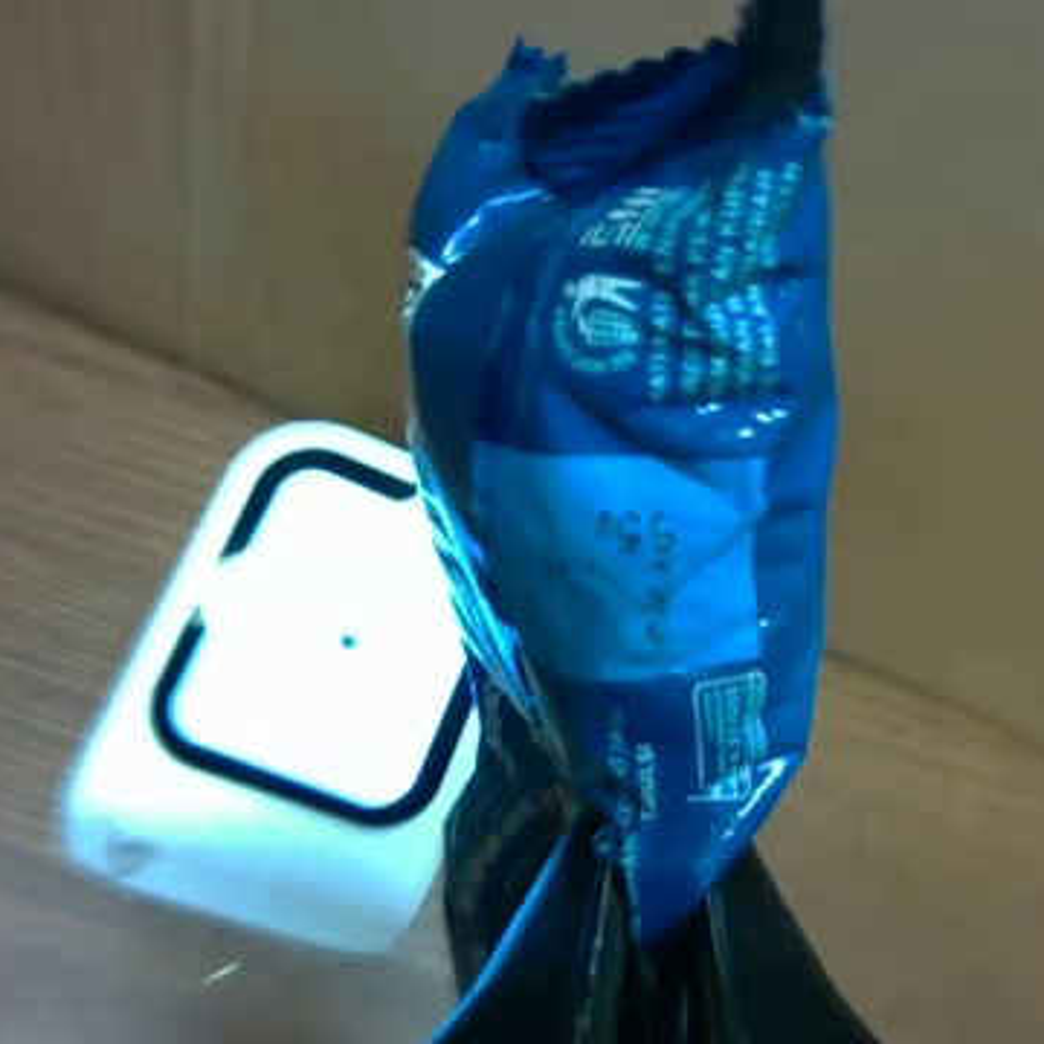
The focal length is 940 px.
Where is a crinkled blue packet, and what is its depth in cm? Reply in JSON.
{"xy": [622, 233], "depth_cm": 7.0}
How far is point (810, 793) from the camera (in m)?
0.35
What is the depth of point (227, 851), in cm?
22.3
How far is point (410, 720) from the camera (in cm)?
23.9
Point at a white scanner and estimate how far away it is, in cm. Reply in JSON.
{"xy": [279, 749], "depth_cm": 22.8}
